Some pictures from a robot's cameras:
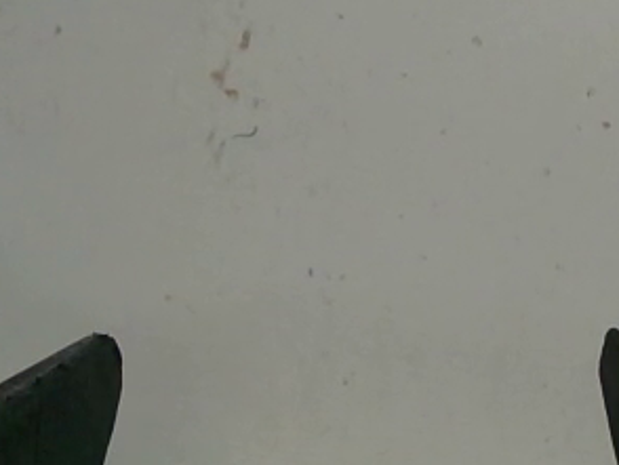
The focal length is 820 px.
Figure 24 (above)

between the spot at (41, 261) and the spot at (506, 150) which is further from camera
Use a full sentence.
Between the spot at (41, 261) and the spot at (506, 150), the one lying at greater depth is the spot at (506, 150).
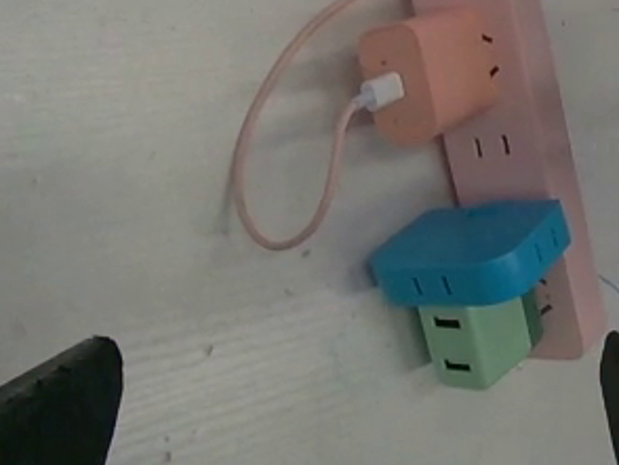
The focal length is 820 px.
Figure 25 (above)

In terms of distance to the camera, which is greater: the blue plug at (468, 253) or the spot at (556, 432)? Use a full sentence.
Given the blue plug at (468, 253) and the spot at (556, 432), the farther one from the lens is the spot at (556, 432).
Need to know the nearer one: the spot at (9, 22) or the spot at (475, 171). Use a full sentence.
Of the spot at (475, 171) and the spot at (9, 22), the one nearer the lens is the spot at (9, 22).
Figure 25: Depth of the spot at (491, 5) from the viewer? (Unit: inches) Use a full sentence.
The camera sees the spot at (491, 5) at a depth of 11.8 in.
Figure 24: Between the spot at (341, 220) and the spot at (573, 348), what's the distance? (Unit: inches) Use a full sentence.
The distance separating the spot at (341, 220) and the spot at (573, 348) is roughly 6.2 in.
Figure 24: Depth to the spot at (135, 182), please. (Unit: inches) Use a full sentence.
The distance between the lens and the spot at (135, 182) is 17.9 in.
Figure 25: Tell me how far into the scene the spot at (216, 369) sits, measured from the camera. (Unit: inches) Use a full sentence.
From the lens, the spot at (216, 369) is about 11.2 in away.
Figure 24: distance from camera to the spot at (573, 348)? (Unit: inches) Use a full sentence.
The picture puts the spot at (573, 348) at a depth of 18.8 in.
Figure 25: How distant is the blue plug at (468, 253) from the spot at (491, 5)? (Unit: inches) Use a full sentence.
Taking depth into account, the spot at (491, 5) and the blue plug at (468, 253) are 3.7 in apart.
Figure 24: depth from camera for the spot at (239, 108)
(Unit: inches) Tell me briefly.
The spot at (239, 108) is at a depth of 19.2 in.
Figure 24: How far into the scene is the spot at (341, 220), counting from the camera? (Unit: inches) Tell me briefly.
The spot at (341, 220) is at a depth of 18.7 in.
